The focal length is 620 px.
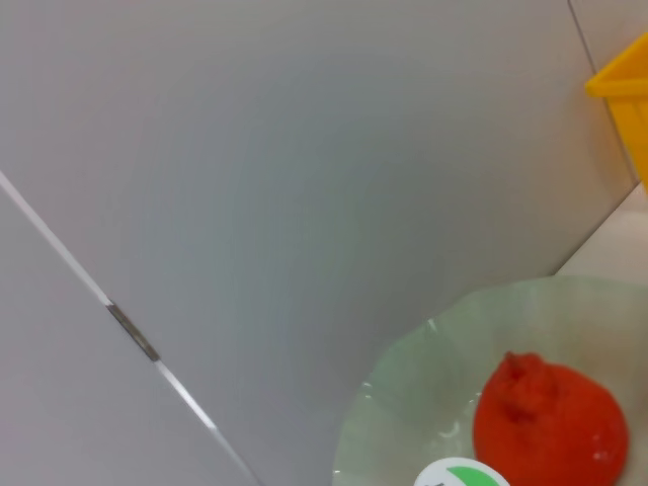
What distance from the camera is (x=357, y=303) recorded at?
41.6cm

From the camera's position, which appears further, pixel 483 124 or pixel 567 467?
pixel 483 124

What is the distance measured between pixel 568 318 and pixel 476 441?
0.338 feet

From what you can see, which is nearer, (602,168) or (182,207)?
(182,207)

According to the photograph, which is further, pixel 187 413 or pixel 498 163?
pixel 498 163

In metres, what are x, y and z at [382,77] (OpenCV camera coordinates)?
(0.042, -0.108, 0.396)

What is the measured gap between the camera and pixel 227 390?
379 millimetres

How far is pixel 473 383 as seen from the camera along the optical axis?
1.421ft

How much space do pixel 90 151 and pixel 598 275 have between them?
37.2cm

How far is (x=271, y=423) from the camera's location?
1.305 ft

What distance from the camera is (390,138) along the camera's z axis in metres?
0.41

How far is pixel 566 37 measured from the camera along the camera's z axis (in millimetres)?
474

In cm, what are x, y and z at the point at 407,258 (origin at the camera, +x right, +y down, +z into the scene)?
(6.3, 0.9, 43.0)

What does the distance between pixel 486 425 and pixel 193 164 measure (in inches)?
8.78

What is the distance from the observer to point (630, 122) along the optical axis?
0.46m

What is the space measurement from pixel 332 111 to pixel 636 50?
10.21 inches

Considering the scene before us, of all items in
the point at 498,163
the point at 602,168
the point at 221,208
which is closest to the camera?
the point at 221,208

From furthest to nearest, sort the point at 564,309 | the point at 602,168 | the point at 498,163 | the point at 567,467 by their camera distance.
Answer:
the point at 602,168
the point at 498,163
the point at 564,309
the point at 567,467

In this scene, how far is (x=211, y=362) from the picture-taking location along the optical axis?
1.218ft

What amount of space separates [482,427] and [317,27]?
0.25 meters

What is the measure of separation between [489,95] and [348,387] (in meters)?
0.23

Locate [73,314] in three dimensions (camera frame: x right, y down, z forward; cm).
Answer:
(-12.9, 3.6, 32.9)

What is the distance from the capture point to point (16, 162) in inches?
12.01
